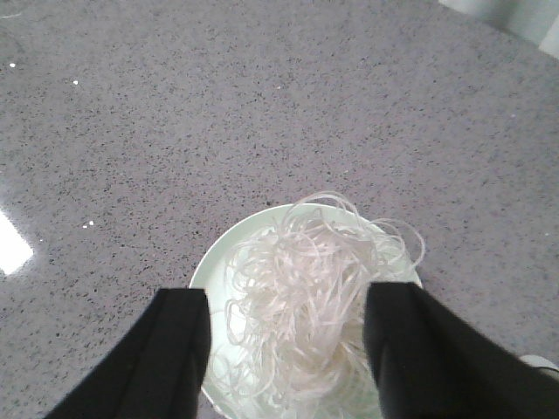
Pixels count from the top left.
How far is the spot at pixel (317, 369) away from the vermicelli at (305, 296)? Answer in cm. 4.3
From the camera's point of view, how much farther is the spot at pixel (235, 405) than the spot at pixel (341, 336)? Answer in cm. 4.2
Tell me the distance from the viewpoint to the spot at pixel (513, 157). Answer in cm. 40.5
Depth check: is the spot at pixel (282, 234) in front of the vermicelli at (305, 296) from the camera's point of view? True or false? false
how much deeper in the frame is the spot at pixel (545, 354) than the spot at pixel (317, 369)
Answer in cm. 5.8
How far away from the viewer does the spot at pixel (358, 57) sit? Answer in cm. 48.0
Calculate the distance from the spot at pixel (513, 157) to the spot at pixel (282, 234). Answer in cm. 24.4
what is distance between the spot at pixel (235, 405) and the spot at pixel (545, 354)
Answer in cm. 22.8
